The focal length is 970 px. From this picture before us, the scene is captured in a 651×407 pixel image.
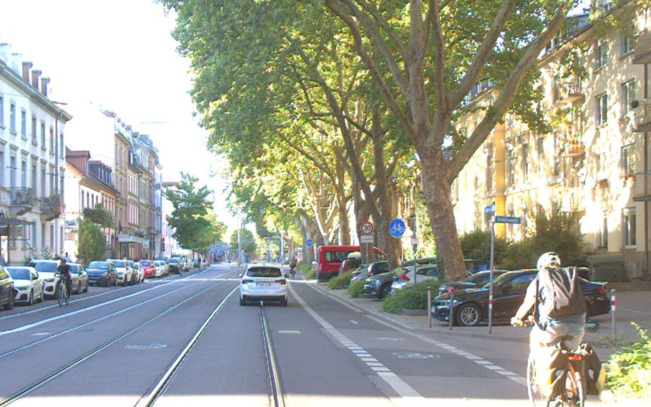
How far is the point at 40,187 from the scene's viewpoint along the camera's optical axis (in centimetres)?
6759

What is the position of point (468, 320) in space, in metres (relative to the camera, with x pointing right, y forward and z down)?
(3.74, 25.59, 2.95)

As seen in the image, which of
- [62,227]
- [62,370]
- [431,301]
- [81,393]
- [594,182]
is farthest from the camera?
[62,227]

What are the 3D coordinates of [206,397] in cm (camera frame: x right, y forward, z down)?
(-135, 1089, 211)

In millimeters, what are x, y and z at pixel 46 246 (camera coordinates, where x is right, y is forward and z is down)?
(-20237, 69235, 2938)

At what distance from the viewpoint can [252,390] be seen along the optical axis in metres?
11.6

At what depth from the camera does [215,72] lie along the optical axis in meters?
37.6

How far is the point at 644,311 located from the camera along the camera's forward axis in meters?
28.9

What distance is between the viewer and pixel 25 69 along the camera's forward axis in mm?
65470

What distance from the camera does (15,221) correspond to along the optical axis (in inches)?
2182

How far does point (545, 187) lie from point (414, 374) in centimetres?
4568

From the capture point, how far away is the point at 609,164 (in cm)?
4786

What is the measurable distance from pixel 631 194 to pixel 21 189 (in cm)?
3756

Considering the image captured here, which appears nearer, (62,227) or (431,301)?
(431,301)

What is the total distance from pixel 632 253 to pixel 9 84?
37317mm

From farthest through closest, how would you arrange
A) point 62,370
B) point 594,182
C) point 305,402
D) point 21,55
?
point 21,55 > point 594,182 > point 62,370 > point 305,402

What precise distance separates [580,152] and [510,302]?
27.4 meters

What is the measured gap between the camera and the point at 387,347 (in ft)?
58.4

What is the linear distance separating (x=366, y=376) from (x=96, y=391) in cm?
377

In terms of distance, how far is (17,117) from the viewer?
61417mm

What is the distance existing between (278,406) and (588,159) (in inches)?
1691

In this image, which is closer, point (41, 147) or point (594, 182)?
point (594, 182)

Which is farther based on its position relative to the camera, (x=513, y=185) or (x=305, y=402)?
(x=513, y=185)
